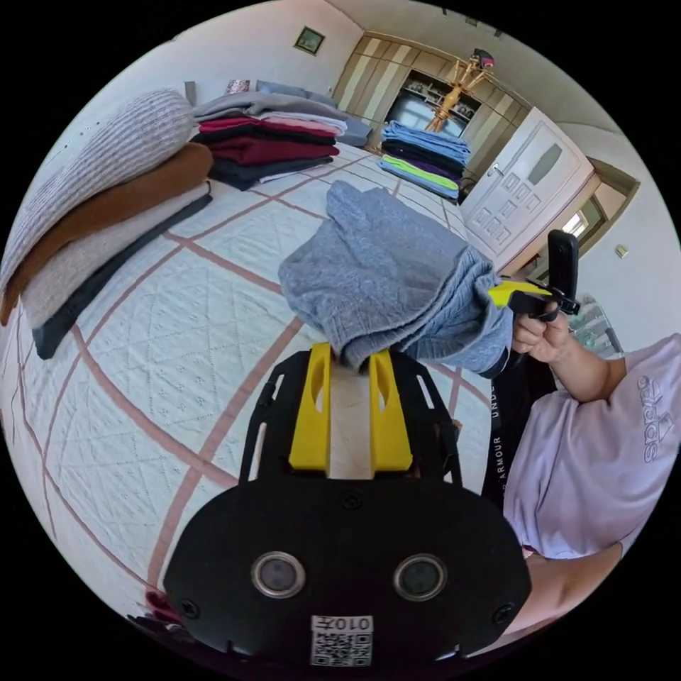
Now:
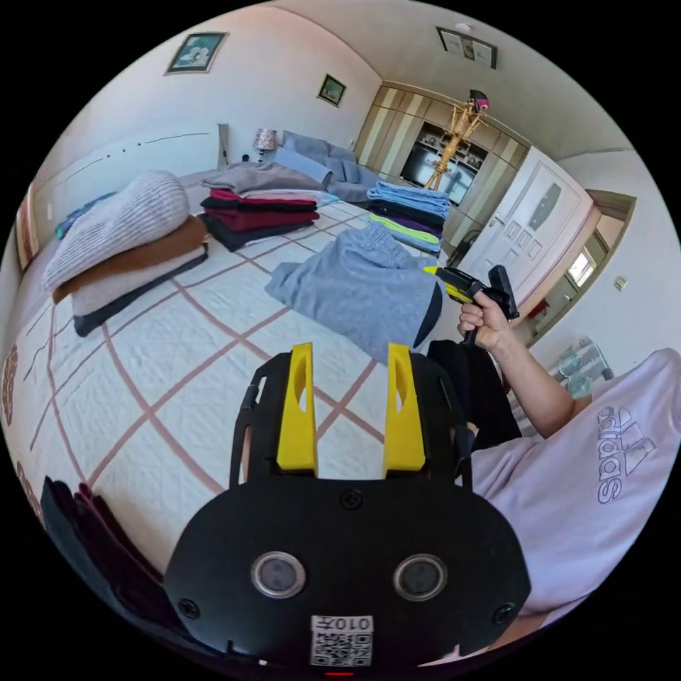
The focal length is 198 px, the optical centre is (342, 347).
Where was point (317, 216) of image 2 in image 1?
[336, 152]
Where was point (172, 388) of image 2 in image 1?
[224, 408]
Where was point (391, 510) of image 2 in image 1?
on the gripper
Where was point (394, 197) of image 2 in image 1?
[412, 138]
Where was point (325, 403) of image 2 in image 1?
[444, 375]
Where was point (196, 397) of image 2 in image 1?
hidden
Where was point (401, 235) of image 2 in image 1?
[420, 179]
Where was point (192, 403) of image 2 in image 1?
hidden
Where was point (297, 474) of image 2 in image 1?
on the gripper
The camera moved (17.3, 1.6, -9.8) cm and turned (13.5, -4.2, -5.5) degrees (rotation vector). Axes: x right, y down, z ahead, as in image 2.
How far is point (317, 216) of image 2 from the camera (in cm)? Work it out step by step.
Same point in image 1: (336, 152)
Lens distortion: too large to triangulate
Depth: about 67.4 cm
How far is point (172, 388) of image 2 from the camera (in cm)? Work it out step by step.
Same point in image 1: (224, 408)
Lens distortion: too large to triangulate
Depth: about 24.6 cm
